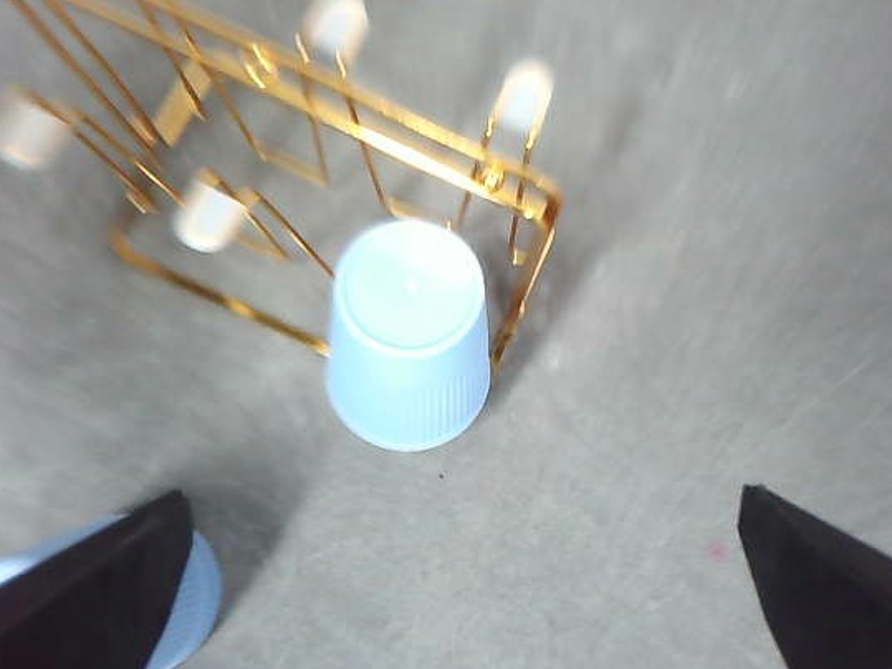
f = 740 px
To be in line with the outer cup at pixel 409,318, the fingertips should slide 21 mm to the left.
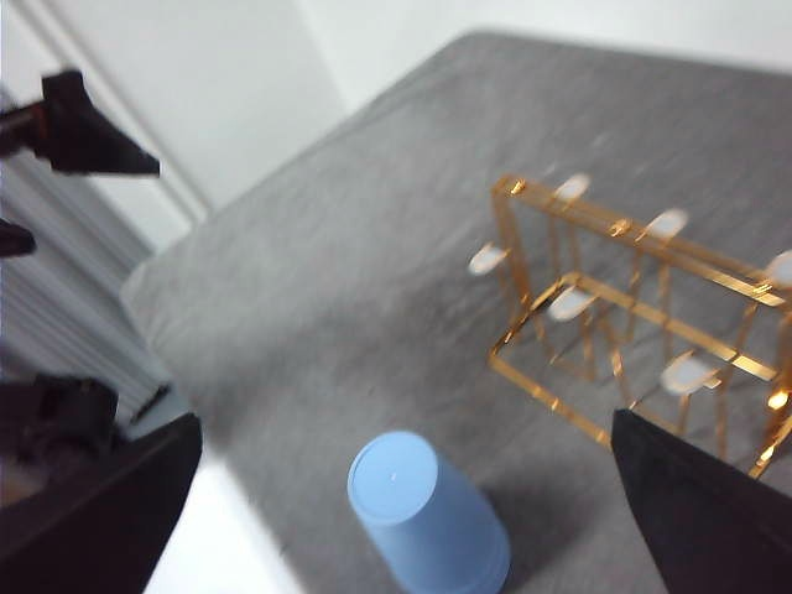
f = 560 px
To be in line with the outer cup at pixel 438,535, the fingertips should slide 19 mm to the right.
